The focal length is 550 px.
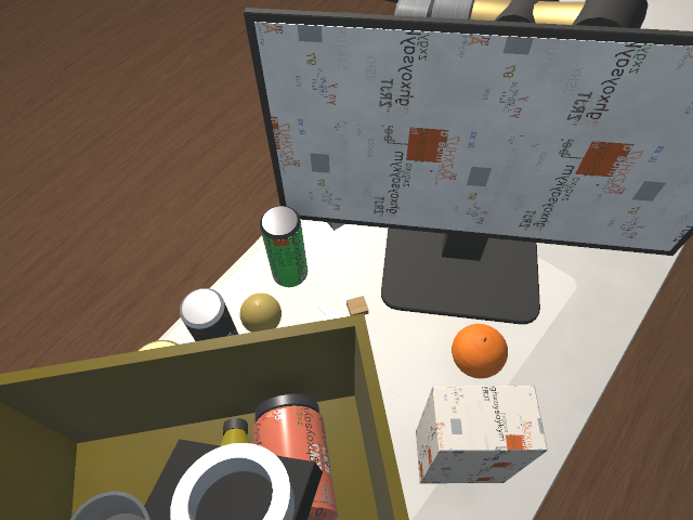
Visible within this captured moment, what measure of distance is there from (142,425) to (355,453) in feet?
0.869

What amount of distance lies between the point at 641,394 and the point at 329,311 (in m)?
1.258

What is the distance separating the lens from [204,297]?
64.2cm

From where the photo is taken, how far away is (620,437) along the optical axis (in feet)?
5.122

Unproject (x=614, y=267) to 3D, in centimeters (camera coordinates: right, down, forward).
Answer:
(38.8, 1.0, 81.3)

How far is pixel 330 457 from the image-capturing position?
2.209ft

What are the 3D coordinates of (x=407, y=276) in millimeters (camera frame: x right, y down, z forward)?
(88, 24, 796)

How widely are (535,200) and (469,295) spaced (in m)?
0.175

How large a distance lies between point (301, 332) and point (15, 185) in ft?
6.551

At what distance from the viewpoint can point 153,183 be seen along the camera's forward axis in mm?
2056

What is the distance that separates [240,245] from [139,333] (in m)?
0.445

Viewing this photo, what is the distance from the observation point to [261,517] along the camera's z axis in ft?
1.635

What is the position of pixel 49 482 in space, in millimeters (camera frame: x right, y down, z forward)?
(-332, 248, 601)

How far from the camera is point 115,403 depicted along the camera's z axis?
1.936 ft

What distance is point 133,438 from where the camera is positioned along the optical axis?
68.7 centimetres

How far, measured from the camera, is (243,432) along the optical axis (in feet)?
2.173

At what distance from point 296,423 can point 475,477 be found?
216mm

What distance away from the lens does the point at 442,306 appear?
77.1 cm
